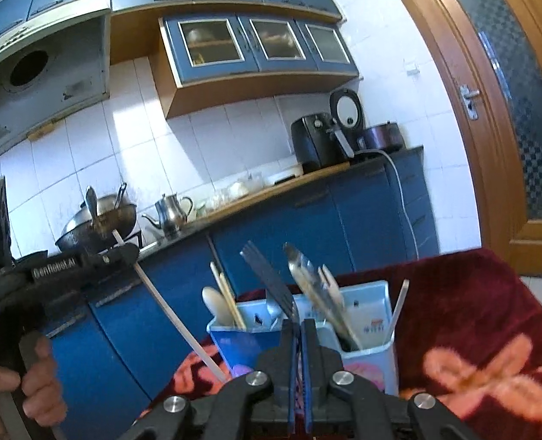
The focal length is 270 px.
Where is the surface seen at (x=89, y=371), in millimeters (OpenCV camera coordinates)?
(-500, 373, 496)

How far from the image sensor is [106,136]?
1006 mm

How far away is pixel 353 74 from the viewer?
1.37 meters

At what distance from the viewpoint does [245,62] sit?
1.02 metres

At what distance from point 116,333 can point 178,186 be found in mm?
748

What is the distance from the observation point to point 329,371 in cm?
7.7

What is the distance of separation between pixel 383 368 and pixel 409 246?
1167 mm

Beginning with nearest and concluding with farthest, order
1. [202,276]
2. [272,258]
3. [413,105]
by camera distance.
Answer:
[202,276] → [272,258] → [413,105]

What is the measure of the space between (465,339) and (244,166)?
1.24 m

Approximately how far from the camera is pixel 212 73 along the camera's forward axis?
94.3 centimetres

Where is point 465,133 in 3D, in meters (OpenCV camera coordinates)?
(0.949, -0.481, 1.019)

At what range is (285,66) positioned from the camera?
3.674 feet

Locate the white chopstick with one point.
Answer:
(173, 320)

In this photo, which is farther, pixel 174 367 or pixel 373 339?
pixel 174 367

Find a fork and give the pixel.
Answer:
[269, 279]

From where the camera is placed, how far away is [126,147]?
1054 mm

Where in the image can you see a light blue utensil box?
(364,348)

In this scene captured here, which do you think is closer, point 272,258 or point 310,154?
point 272,258

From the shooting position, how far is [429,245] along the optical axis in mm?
1311

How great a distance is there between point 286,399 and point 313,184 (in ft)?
2.83
